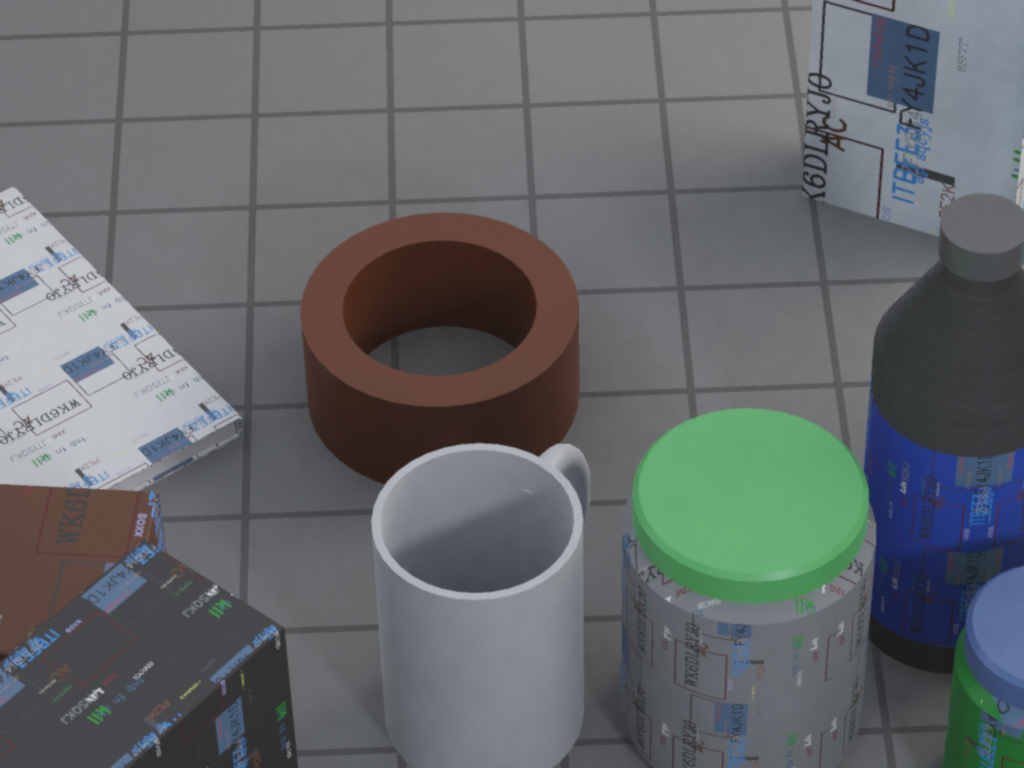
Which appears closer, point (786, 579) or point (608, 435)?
point (786, 579)

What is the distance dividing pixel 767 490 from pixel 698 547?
36 millimetres

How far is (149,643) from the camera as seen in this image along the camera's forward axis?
43.97 inches

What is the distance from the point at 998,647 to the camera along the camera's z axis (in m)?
1.20

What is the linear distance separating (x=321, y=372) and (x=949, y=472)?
26.4 centimetres

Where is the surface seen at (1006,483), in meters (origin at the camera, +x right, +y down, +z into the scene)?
(0.173, 0.035, 1.239)

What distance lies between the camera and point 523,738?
1260 millimetres

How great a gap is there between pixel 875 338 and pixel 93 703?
314mm

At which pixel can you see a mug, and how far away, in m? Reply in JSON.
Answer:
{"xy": [489, 645], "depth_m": 1.219}

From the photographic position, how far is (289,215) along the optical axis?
1.49 meters

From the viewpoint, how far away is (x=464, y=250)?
1.41 metres

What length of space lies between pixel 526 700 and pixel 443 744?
3.8 cm

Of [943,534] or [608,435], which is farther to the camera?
[608,435]

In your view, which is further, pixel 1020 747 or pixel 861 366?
pixel 861 366

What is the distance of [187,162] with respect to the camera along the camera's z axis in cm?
151.7

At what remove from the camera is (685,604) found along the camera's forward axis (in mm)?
1201

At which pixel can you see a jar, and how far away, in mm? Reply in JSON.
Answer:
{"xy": [746, 594], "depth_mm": 1190}

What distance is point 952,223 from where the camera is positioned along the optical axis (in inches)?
47.04

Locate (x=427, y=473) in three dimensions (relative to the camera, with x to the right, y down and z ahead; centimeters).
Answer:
(-3.0, 3.2, 125.2)
